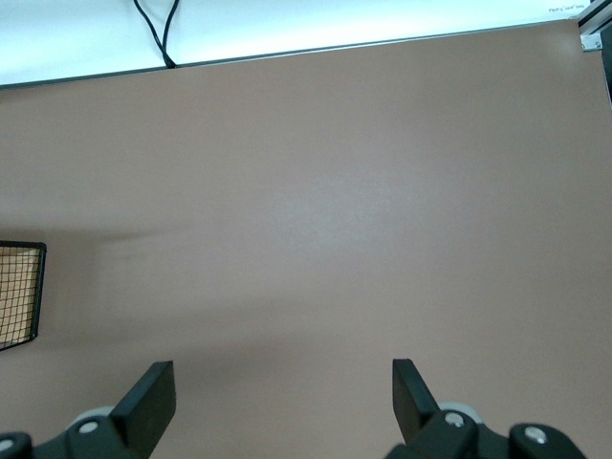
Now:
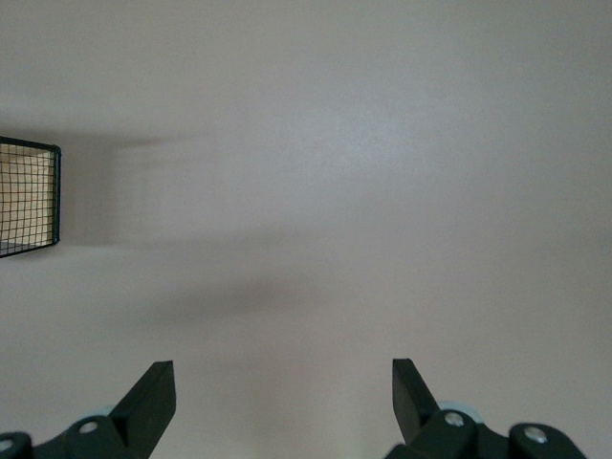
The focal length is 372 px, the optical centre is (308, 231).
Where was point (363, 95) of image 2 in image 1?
[330, 186]
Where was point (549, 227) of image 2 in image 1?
[514, 298]
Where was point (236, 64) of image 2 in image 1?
[214, 164]
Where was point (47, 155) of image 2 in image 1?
[32, 253]
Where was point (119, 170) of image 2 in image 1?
[101, 264]
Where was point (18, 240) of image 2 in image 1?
out of view
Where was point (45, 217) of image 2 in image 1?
[25, 313]
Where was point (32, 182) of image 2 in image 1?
[16, 279]
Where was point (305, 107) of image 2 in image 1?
[278, 199]
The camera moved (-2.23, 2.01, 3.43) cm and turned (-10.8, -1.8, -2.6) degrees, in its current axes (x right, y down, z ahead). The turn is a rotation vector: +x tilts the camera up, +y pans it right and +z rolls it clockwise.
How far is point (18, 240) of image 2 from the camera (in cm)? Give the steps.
Match in image 1: out of view, so can't triangulate
Depth: about 58.6 cm
